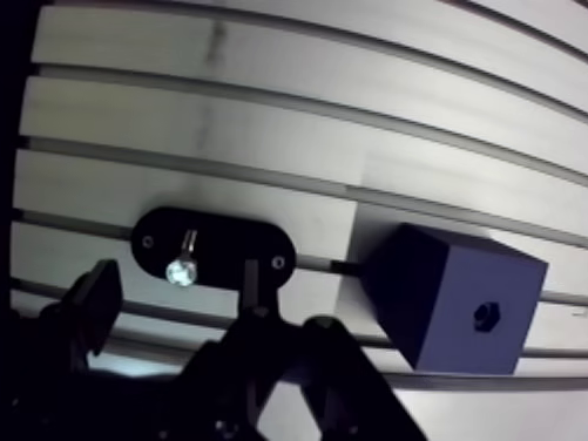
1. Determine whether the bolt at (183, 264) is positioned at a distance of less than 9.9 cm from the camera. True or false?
false
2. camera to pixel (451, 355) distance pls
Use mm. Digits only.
240
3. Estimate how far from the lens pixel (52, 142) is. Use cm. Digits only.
26.4
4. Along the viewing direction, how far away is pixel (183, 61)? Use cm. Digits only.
26.2
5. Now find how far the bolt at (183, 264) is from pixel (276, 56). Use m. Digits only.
0.140
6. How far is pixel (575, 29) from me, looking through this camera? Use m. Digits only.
0.291
